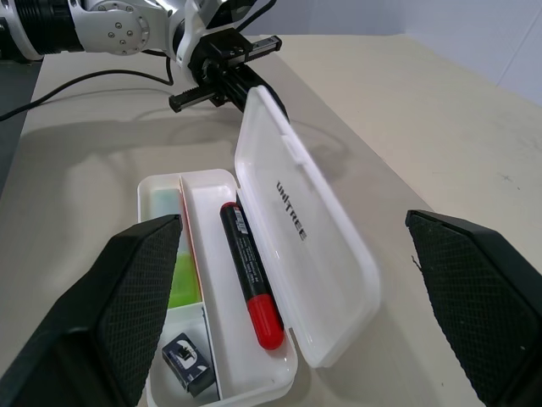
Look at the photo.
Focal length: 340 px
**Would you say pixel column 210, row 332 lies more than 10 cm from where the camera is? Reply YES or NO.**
YES

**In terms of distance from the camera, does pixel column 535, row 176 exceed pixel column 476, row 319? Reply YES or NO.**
YES

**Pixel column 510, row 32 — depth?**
60.4 cm

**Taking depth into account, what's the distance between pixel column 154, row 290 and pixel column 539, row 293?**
7.9 cm

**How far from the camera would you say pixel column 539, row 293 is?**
6.0 cm

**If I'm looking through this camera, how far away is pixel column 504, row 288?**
6.2 cm

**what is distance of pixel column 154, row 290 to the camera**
8.0 cm

